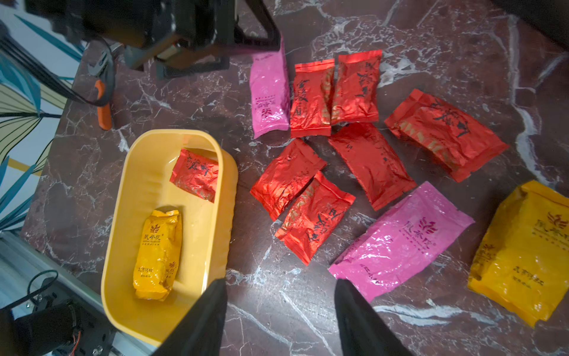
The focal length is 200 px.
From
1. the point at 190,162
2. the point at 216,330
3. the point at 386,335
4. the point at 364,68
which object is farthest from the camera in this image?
the point at 190,162

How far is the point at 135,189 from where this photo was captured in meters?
0.301

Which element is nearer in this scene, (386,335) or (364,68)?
(386,335)

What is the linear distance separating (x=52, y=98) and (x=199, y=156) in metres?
0.496

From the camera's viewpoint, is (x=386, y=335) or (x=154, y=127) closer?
(x=386, y=335)

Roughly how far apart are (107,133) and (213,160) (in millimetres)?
286

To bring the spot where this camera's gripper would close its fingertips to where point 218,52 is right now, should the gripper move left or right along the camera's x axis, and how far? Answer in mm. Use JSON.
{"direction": "left", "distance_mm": 43}

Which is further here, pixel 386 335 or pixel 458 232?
pixel 458 232

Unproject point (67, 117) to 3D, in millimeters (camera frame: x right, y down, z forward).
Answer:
(-482, -122, 454)

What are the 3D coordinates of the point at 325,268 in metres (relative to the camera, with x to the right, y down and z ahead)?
(0.059, 0.111, 0.254)

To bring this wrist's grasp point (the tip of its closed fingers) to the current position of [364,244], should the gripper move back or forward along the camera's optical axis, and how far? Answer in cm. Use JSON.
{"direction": "forward", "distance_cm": 12.3}

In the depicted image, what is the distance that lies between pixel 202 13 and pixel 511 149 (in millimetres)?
321

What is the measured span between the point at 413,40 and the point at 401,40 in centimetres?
1.5

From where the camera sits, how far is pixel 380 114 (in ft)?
0.858

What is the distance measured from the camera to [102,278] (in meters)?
0.270

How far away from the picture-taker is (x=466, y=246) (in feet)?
0.707

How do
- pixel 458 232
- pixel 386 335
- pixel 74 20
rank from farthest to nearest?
pixel 458 232, pixel 74 20, pixel 386 335

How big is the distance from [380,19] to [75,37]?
33.1 centimetres

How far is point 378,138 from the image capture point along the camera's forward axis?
0.777 ft

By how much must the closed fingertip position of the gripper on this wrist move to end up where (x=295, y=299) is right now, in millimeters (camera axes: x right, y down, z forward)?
(20, 100, 164)

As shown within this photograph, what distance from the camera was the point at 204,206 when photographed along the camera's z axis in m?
0.312

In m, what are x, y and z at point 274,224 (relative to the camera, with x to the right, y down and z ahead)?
(-0.007, 0.065, 0.282)

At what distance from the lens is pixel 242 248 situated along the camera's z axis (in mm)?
289

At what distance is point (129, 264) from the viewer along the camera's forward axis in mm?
295

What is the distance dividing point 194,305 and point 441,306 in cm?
26.2

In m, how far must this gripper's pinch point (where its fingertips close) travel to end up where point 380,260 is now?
0.158

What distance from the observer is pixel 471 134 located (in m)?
0.204
